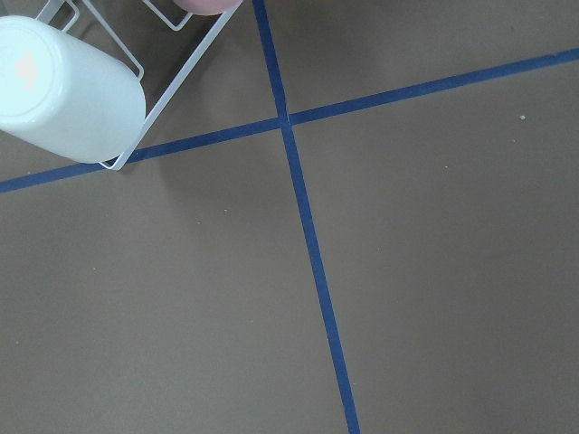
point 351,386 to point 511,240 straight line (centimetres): 18
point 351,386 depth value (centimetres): 36
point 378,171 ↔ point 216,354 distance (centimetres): 21
